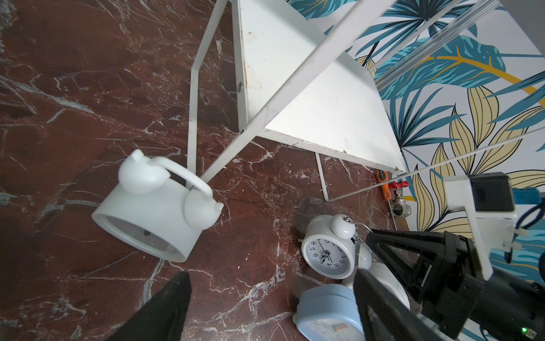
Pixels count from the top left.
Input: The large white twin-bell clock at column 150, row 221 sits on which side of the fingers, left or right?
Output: Hmm, left.
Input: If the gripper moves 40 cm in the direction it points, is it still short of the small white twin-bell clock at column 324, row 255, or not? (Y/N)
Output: N
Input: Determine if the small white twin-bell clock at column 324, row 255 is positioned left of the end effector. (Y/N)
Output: N
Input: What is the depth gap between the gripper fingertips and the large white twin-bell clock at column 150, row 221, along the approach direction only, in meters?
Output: It's 0.050 m.
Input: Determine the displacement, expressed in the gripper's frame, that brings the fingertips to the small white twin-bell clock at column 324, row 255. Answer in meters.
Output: Move 0.086 m right, 0.168 m down and 0.155 m forward.
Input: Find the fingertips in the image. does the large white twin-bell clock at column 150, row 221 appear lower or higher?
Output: In the image, the large white twin-bell clock at column 150, row 221 appears higher than the fingertips.
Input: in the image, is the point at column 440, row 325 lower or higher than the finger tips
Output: The point at column 440, row 325 is lower in the image.
